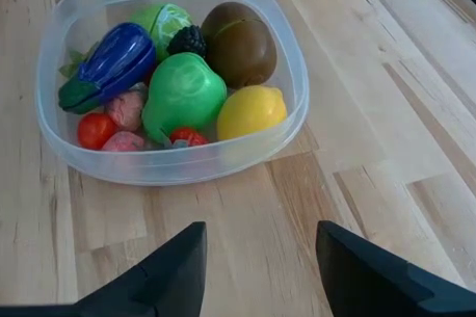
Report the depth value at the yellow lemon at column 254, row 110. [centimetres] That's 20.6 centimetres.
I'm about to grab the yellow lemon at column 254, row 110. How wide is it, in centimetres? Something like 2.8 centimetres.
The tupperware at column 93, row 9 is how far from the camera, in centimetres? About 25.2 centimetres from the camera.
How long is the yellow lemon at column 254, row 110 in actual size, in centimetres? Probably 4.3 centimetres.
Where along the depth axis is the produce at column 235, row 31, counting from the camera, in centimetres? Its depth is about 22.8 centimetres.
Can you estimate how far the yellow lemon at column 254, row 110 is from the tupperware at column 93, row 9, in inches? I'd say 6.0 inches.
